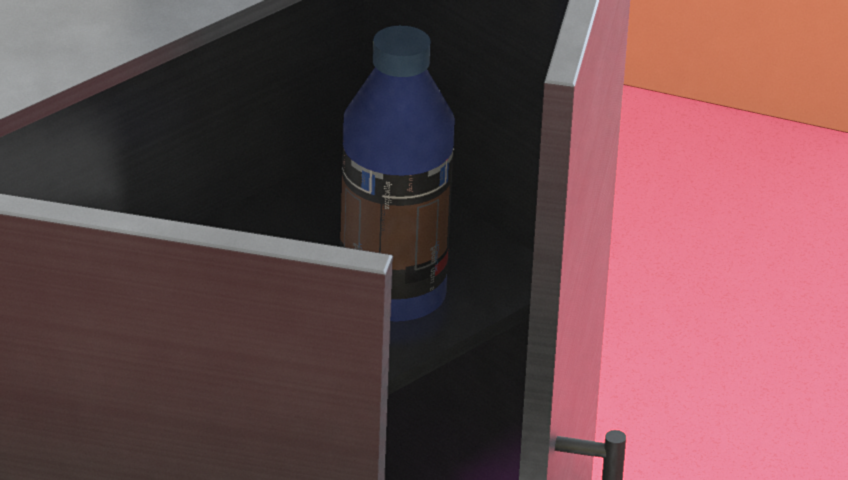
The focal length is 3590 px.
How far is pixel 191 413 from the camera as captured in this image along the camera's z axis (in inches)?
62.99

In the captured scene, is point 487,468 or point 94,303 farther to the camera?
point 487,468

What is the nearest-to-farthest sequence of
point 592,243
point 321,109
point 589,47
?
1. point 589,47
2. point 592,243
3. point 321,109

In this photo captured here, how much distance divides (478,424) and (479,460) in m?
0.026

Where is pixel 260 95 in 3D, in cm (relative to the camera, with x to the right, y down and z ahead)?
(-9.2, -8.1, 202.2)

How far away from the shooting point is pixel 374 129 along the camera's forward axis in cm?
189.9

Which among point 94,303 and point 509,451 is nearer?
point 94,303

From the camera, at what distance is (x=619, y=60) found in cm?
187.9

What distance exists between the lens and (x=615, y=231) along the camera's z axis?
3575mm

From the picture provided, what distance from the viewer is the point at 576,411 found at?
1.913 meters

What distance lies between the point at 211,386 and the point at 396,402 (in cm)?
60.0

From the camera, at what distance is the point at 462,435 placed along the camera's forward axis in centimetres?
214.3

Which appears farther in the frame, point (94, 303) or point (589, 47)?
point (589, 47)

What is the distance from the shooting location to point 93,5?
1.698 m

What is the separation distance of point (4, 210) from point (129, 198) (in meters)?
0.425

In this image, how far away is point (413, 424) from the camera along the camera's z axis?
2.178 m

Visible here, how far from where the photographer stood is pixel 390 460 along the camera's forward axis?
7.256ft

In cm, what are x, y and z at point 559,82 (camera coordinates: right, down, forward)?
(6.3, -7.3, 165.8)

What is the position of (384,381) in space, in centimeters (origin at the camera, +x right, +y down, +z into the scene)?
(-1.7, 6.2, 157.4)

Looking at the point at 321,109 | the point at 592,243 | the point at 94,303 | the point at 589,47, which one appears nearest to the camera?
the point at 94,303

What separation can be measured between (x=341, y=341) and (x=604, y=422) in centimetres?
178.3

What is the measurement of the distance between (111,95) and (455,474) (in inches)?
14.54

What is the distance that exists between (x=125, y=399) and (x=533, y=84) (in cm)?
43.7
